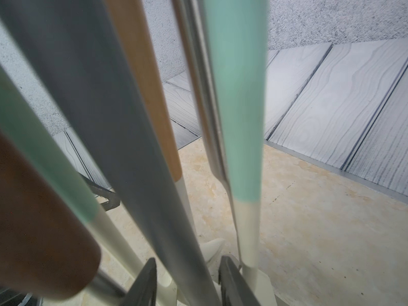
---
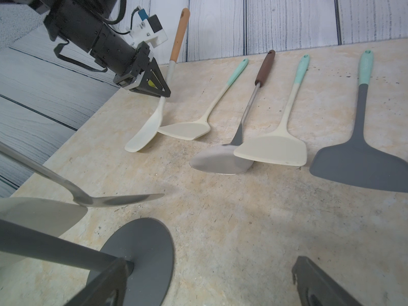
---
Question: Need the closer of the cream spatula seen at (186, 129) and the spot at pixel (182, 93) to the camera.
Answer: The cream spatula seen at (186, 129)

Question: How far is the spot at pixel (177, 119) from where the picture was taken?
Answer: 16.4 inches

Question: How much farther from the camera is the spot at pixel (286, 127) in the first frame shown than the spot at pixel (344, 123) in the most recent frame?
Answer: 10.9 inches

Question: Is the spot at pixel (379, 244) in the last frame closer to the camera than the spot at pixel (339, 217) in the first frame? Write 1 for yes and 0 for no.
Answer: 1

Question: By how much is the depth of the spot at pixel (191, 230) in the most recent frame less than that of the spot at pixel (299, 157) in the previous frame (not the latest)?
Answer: 9.9 inches

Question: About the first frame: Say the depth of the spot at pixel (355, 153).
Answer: 15.9 inches

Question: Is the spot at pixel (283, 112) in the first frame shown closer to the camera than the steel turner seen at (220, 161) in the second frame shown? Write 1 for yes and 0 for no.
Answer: 0

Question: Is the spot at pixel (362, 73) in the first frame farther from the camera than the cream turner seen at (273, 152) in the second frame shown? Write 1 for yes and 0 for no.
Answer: 1

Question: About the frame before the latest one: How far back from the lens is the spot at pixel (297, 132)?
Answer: 19.9 inches

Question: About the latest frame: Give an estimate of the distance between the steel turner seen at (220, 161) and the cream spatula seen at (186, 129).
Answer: 4.1 inches

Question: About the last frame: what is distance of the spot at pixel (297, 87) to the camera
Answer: 12.7 inches

